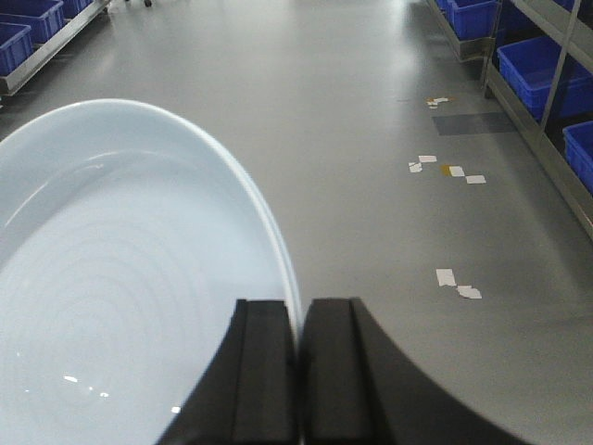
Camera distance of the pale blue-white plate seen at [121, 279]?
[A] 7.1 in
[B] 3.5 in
A
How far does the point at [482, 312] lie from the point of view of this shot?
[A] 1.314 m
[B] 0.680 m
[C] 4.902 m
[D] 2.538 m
A
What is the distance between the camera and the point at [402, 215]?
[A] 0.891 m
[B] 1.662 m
B
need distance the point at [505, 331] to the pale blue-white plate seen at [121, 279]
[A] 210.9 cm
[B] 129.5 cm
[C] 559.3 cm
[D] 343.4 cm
B
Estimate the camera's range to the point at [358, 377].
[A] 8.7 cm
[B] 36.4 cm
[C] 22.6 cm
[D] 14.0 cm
A
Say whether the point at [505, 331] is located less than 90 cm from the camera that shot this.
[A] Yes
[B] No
B
